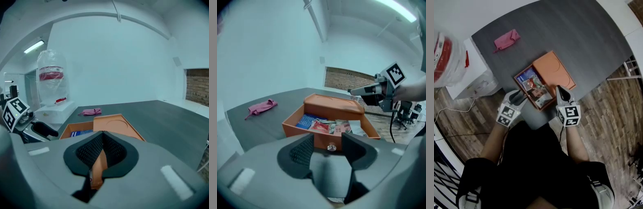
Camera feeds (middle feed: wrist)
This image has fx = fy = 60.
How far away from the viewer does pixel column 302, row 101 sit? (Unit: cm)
Close to 42.7 centimetres.
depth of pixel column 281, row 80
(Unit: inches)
It's about 22.2 inches away.
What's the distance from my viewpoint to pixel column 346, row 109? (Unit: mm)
About 209 millimetres from the camera.
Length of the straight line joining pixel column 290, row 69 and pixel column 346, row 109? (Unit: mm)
Close to 761 millimetres.
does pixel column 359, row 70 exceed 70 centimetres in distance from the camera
yes
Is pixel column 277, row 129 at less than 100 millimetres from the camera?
no
